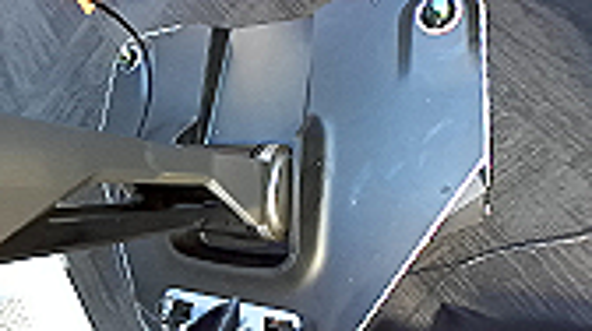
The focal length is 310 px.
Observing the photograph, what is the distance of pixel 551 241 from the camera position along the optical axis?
50.4 cm

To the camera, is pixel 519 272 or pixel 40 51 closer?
pixel 519 272

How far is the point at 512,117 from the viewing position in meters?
0.528

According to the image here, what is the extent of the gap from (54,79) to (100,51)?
228 millimetres

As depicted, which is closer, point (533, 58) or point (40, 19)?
point (533, 58)

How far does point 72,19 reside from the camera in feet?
3.480

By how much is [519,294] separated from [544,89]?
13.80 inches

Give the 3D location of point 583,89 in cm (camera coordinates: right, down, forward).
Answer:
(48.5, -12.9, 50.1)

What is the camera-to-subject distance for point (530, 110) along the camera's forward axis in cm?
52.0

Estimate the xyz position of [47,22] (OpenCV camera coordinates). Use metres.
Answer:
(-0.867, -0.526, 1.102)

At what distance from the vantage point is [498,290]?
534 mm

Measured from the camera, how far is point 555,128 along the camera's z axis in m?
0.508

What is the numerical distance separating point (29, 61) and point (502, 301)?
1584 mm

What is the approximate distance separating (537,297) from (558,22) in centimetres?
46.8

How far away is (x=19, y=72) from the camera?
1146 millimetres

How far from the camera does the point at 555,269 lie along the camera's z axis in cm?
50.2

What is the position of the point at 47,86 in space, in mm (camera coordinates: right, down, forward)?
(-857, -293, 1091)

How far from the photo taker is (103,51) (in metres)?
1.008

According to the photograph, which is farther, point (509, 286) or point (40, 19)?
point (40, 19)

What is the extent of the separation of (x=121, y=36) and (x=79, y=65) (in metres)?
0.192

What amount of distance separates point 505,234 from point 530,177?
0.340 ft
